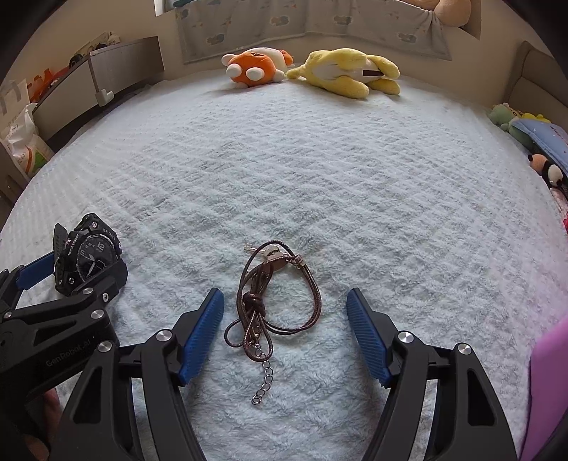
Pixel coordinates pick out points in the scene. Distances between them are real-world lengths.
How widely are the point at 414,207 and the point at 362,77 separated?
38.4cm

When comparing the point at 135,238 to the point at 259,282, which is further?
the point at 135,238

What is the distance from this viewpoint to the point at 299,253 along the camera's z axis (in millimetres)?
131

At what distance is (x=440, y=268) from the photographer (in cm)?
12.1

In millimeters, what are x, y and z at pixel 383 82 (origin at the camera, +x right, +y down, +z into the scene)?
(233, -381, 377)

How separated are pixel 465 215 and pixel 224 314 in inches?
8.38

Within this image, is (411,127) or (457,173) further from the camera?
(411,127)

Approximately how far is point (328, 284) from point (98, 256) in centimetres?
15.2

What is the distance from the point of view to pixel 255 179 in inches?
6.93

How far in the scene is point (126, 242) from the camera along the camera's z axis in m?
0.142

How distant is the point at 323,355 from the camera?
95 mm

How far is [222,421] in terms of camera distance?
74mm

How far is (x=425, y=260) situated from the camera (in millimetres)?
125

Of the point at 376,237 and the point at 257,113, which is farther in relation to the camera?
the point at 257,113

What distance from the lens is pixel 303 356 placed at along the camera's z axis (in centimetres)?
9.5

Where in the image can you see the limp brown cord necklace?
[273,294]

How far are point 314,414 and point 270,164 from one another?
0.620 feet

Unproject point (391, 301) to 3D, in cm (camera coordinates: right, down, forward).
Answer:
(6.0, 3.4, 11.0)
